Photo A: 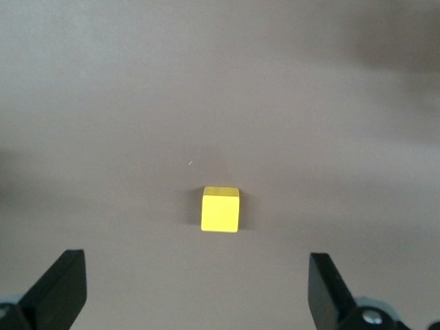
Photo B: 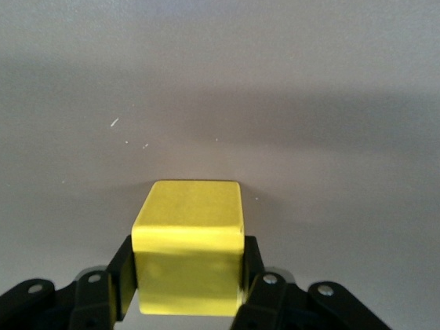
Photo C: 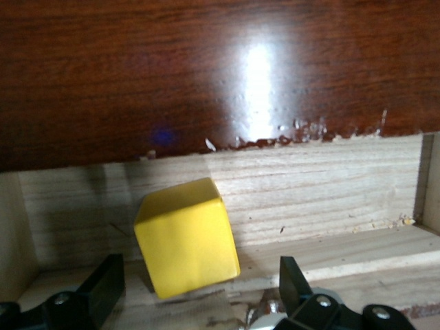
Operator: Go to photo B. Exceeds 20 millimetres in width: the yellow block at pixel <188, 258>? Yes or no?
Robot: Yes.
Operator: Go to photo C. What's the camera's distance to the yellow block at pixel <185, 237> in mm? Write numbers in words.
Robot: One hundred thirty-nine millimetres.
